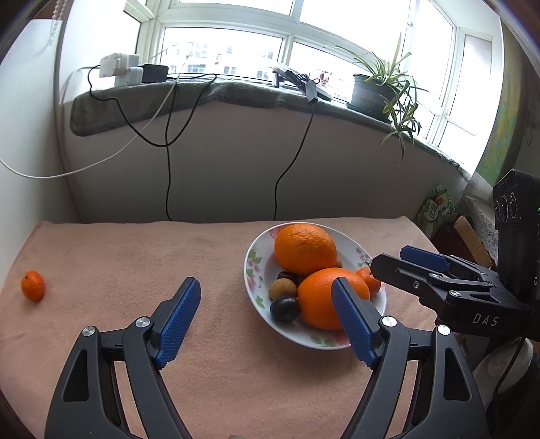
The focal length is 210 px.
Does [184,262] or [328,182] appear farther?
[328,182]

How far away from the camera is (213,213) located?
45.7cm

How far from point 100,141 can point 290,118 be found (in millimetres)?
382

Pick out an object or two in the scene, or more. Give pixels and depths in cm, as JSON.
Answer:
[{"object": "potted plant", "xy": [381, 90], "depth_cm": 39.5}, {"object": "white floral plate", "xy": [256, 250], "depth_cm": 24.1}, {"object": "pink cloth", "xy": [134, 253], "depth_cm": 22.9}]

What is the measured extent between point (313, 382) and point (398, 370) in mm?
153

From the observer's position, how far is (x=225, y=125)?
1.129 feet

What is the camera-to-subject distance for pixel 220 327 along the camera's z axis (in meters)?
0.19

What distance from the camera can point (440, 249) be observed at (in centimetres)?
64.3

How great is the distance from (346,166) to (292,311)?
414 mm

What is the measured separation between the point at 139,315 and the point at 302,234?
19.6 centimetres

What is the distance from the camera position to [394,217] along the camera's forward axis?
68.5 cm

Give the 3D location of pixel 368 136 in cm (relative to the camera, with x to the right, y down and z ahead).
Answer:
(25.4, -21.7, 43.7)

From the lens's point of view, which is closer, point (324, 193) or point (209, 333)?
point (209, 333)

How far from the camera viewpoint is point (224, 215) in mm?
469

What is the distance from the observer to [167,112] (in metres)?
0.30

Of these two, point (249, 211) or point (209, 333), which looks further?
point (249, 211)

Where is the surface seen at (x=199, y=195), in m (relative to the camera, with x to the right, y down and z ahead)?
(-0.139, -0.061, 0.418)

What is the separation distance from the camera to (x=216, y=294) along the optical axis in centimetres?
21.5
